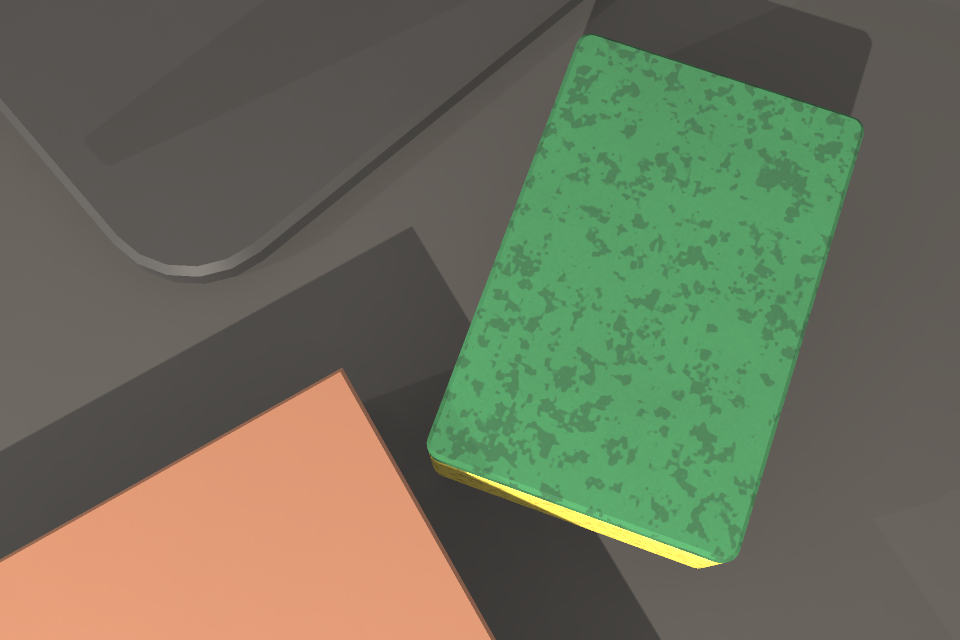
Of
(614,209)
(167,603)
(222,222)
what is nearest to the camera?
(167,603)

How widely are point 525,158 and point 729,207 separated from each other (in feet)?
0.198

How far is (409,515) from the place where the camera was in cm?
22.5

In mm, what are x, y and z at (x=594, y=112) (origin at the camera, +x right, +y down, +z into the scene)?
(26, -48, 256)

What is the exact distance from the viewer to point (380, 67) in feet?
0.931

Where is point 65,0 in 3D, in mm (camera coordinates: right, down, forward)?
(-107, -83, 289)

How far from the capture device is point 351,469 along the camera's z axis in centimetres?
22.8

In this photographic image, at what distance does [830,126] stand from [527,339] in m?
0.086

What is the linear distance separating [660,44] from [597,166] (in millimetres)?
62

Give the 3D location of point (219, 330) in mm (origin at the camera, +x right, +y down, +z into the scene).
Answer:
(-64, 3, 276)

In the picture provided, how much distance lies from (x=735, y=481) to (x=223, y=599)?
0.352 ft

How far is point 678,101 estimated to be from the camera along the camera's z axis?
257 mm

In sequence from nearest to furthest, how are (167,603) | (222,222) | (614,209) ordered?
1. (167,603)
2. (614,209)
3. (222,222)

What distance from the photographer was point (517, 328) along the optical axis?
0.243m

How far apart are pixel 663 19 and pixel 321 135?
0.318 feet

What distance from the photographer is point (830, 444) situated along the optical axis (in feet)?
0.881

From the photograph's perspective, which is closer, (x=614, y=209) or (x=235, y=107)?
(x=614, y=209)

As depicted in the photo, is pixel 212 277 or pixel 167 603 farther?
pixel 212 277

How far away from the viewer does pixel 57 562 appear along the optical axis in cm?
22.3

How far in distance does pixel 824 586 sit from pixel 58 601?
6.63 inches

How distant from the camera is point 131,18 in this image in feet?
0.944

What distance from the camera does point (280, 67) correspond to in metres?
0.284
